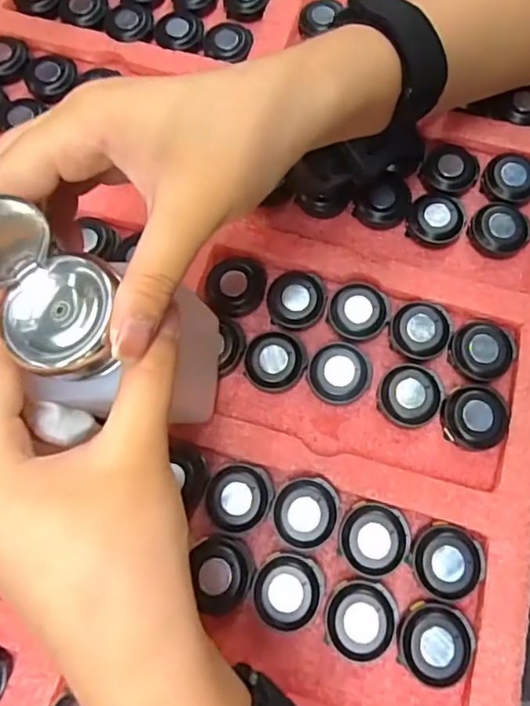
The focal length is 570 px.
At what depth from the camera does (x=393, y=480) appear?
26.6 centimetres

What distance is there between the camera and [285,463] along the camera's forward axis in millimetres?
272

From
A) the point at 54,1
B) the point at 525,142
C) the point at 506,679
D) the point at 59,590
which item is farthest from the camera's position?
the point at 54,1

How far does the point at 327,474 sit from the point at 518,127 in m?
0.213

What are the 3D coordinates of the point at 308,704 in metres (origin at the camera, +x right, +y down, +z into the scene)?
(0.019, 0.140, 0.259)

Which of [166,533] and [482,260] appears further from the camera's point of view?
[482,260]

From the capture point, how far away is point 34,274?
0.608 ft

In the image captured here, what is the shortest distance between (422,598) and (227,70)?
0.227m

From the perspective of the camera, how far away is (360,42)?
0.197 meters

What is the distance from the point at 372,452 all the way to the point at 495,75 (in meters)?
0.195

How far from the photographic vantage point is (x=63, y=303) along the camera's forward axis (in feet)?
0.611

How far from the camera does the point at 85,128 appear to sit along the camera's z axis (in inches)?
6.35

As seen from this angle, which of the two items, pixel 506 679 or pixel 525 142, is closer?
pixel 506 679

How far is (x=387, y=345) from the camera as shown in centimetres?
28.7

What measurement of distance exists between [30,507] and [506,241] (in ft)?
0.786

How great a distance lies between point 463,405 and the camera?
0.267 metres

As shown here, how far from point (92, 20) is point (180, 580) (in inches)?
12.85

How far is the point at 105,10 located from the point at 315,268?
21.8 centimetres

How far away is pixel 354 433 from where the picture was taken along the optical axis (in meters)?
0.281

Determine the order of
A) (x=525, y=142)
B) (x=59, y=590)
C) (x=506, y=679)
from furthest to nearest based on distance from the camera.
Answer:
(x=525, y=142), (x=506, y=679), (x=59, y=590)

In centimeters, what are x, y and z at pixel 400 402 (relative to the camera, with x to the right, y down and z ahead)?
(6.4, 2.2, 27.0)

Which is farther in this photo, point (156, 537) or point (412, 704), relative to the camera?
point (412, 704)

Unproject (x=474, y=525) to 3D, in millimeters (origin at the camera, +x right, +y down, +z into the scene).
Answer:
(93, 73, 260)
